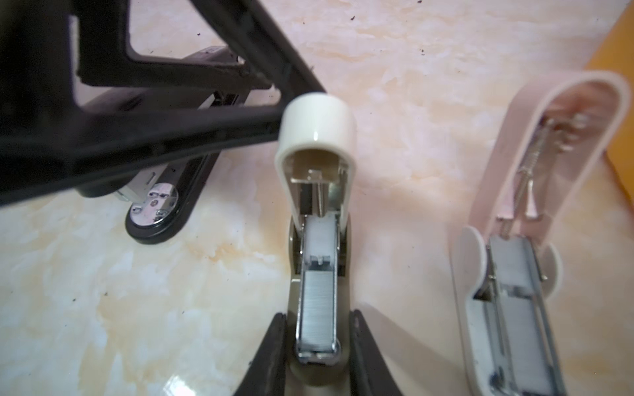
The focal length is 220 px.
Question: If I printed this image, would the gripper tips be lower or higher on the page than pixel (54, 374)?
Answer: The gripper tips are higher in the image.

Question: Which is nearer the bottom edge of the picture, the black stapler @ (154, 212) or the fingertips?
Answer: The fingertips are closer to the bottom edge than the black stapler @ (154, 212).

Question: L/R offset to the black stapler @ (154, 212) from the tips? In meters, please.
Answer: 0.095 meters left.

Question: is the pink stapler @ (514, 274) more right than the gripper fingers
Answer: yep

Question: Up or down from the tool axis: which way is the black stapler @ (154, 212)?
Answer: It's up in the gripper's frame.

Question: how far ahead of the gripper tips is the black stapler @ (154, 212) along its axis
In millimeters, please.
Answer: 55 millimeters more.

